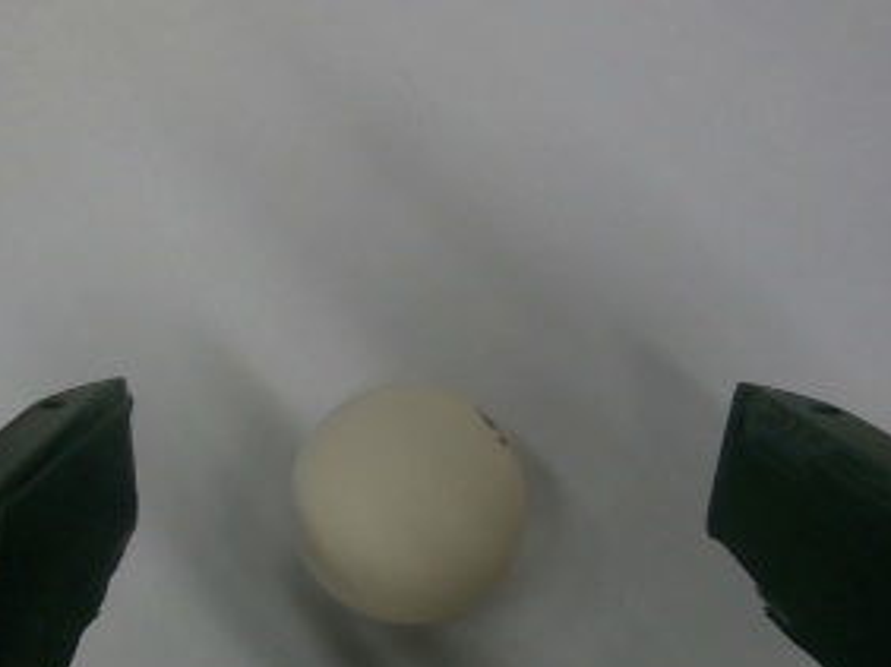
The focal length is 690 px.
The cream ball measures 4 cm across.
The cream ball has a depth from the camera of 11 cm.
